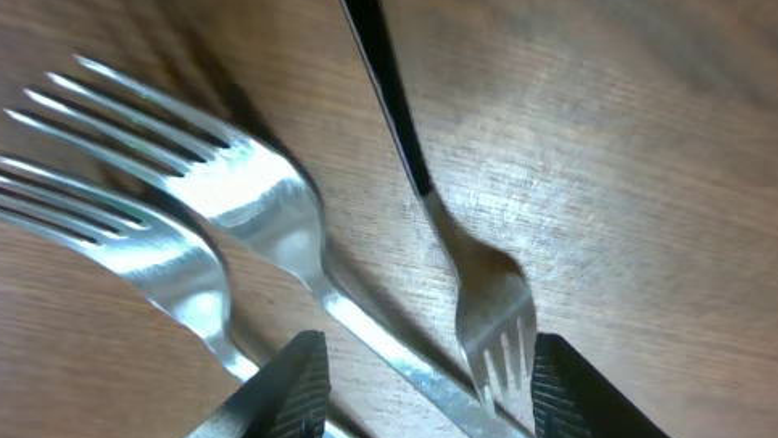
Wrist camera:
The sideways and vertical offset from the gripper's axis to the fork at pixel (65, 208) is 8.7 cm to the left and 1.0 cm up.
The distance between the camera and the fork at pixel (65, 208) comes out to 12.5 cm.
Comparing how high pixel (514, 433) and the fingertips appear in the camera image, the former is lower.
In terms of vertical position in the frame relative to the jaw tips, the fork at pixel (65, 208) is further up.
